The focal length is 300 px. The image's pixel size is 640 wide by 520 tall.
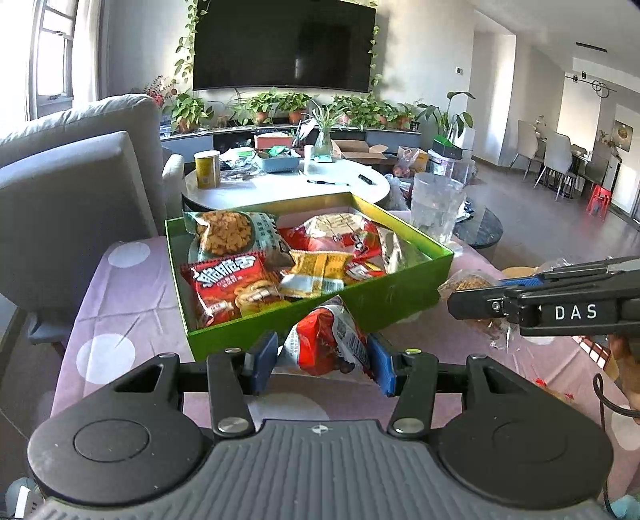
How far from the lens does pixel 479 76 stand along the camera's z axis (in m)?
2.933

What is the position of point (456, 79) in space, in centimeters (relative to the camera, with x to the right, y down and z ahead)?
(160.5, -223.3, 275.1)

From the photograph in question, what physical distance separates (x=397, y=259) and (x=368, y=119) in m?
2.602

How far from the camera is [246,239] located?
0.339m

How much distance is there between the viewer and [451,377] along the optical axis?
0.301 ft

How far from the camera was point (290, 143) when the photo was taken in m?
1.282

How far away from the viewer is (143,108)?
45.2 centimetres

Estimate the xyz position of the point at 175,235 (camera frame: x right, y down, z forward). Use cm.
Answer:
(-18.4, -4.3, 34.9)

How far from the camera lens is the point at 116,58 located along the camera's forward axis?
1539mm

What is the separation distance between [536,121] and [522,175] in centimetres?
97.2

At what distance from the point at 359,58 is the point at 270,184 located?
7.217 feet

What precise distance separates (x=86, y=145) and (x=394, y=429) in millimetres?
569

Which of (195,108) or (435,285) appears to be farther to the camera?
(195,108)

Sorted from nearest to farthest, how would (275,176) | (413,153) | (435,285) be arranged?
(435,285) → (275,176) → (413,153)

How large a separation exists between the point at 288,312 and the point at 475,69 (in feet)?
13.902

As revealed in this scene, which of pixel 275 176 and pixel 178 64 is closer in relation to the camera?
pixel 275 176

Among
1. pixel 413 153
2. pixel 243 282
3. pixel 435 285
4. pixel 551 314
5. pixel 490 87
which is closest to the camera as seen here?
pixel 551 314

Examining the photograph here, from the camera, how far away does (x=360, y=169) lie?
121.9 cm

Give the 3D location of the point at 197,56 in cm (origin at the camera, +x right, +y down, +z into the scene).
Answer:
(-99.4, -172.0, 182.5)

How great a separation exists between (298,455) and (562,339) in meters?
0.401

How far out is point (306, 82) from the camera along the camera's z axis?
90.33 inches

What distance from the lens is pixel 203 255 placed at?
0.309 m

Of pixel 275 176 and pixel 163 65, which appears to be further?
pixel 163 65
